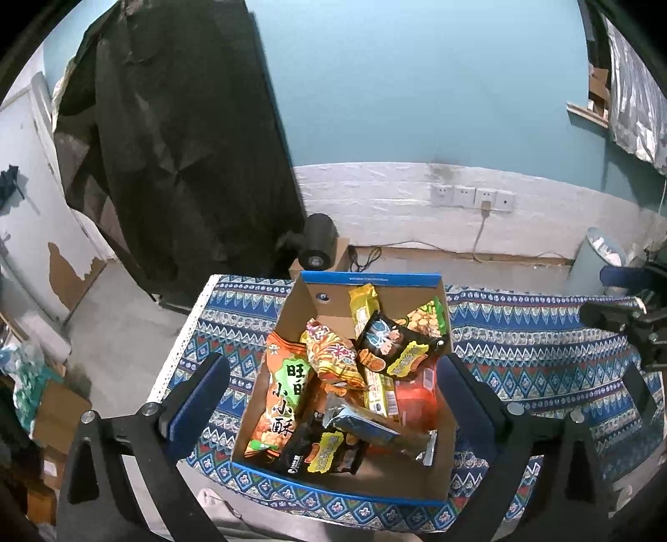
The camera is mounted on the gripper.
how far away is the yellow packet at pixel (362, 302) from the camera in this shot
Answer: It's about 37.9 centimetres away.
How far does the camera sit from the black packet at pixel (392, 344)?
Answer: Roughly 28.4 centimetres.
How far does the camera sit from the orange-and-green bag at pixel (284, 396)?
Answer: Roughly 26.4 centimetres from the viewpoint.
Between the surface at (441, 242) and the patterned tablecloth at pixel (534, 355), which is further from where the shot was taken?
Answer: The surface at (441, 242) is the more distant one.
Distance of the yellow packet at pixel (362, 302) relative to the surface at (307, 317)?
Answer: About 11.4 centimetres.
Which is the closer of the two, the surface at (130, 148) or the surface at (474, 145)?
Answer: The surface at (130, 148) is closer.
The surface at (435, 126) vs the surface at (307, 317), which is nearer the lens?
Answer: The surface at (307, 317).
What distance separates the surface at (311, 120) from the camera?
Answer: Approximately 74.9 centimetres.
